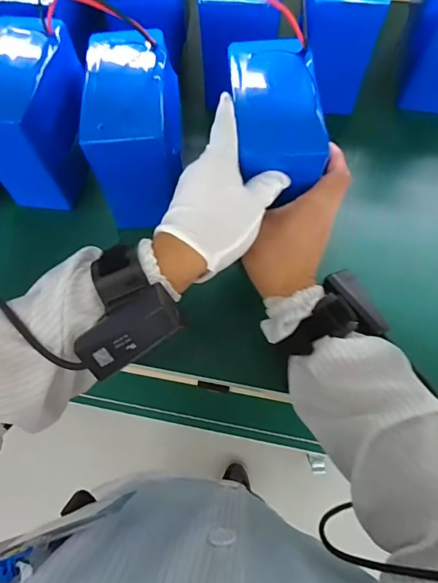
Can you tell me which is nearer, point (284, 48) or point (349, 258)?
point (284, 48)

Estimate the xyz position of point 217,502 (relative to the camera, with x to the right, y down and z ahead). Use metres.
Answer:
(-0.002, 0.183, 0.376)

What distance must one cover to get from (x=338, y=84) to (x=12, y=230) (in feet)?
1.44

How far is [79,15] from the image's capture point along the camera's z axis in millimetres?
434

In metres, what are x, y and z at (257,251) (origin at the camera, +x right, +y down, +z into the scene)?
(0.032, -0.036, 0.355)

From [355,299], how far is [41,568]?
30.5cm

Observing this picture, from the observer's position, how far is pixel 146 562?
279 millimetres

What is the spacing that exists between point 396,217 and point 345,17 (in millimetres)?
274

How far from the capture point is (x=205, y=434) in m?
1.18

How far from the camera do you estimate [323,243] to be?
1.220 feet

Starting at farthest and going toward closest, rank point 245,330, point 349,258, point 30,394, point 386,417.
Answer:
point 349,258, point 245,330, point 386,417, point 30,394

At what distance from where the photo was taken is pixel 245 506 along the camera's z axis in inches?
15.07

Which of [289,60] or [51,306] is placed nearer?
[51,306]

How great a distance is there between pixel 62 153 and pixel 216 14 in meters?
0.22

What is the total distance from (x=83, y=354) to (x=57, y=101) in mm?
270

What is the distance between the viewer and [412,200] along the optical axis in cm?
57.0

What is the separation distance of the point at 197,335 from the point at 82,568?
18.8 cm

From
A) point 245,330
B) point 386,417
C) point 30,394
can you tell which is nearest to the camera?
point 30,394

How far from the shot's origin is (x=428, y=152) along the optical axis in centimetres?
53.9

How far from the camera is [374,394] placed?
1.079ft

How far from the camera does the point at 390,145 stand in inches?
21.81

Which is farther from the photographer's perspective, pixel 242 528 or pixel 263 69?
pixel 263 69

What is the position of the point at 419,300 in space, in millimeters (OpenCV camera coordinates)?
(274, 9, 586)
